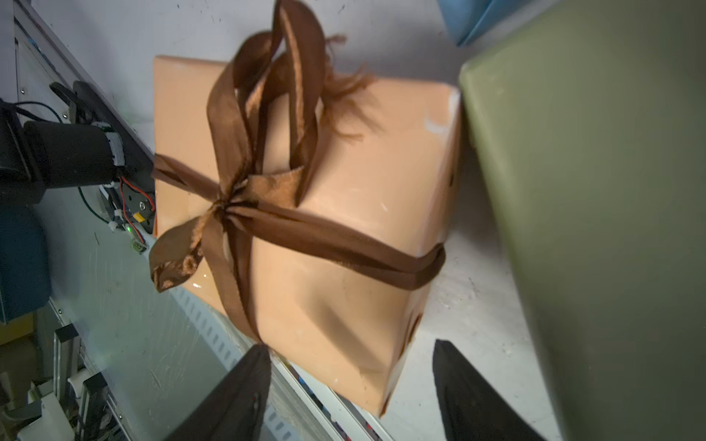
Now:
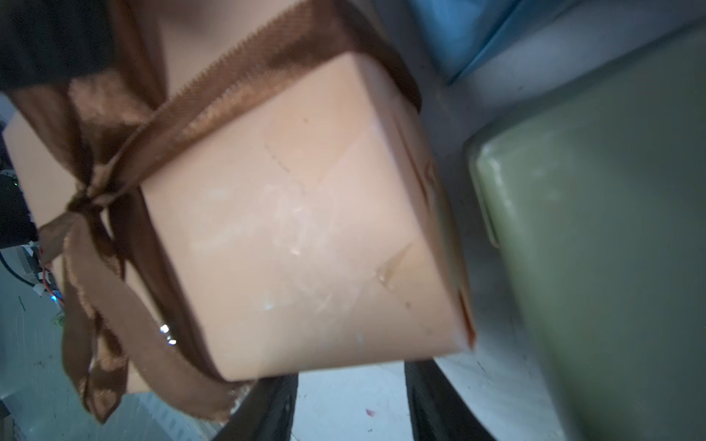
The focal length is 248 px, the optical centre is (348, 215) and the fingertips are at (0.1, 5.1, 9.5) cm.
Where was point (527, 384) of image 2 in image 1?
[507, 295]
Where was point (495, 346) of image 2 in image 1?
[483, 264]
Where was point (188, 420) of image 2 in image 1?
[228, 335]
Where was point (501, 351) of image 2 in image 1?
[489, 269]
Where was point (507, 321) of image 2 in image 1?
[496, 244]
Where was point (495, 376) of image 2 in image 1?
[483, 289]
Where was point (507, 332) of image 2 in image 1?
[494, 253]
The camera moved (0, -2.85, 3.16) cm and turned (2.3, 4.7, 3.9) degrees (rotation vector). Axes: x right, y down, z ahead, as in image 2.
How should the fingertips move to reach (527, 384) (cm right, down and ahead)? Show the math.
Same point in image 1: (507, 295)
Lens distortion: small
Corrected for the turn = (507, 295) rotated by (-2.3, -4.7, -3.9) degrees = (487, 292)
Disparity in y = 292 - 384 = -92 px
Pixels from centre = 292 - 215 = 77 px
Depth = (focal length · move down - pixels from centre · move ahead) / disparity = (248 · (-2.85) - 77 · 3.16) / (-92) = (-706.8 - 243.32) / (-92) = -950.12 / (-92) = 10.3 cm
Right of the camera ≈ 7.4 cm
Down from the camera ≈ 6.6 cm
From the fingertips = (right, down, depth) - fingertips = (7.4, 6.6, 10.3) - (0.1, 5.1, 9.5) = (7.3, 1.5, 0.8) cm
Would the fingertips close on that exact spot? no
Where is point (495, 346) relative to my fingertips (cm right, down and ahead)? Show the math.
Same point in image 1: (483, 264)
Lens distortion: small
Corrected for the turn = (483, 264) rotated by (-2.3, -4.7, -3.9) degrees = (462, 264)
Disparity in y = 264 - 346 = -82 px
Pixels from centre = 264 - 215 = 49 px
Depth = (focal length · move down - pixels from centre · move ahead) / disparity = (248 · (-2.85) - 49 · 3.16) / (-82) = (-706.8 - 154.84) / (-82) = -861.64 / (-82) = 10.5 cm
Right of the camera ≈ 6.2 cm
Down from the camera ≈ 5.2 cm
From the fingertips = (right, down, depth) - fingertips = (6.2, 5.2, 10.5) - (0.1, 5.1, 9.5) = (6.1, 0.1, 1.0) cm
Would the fingertips close on that exact spot? no
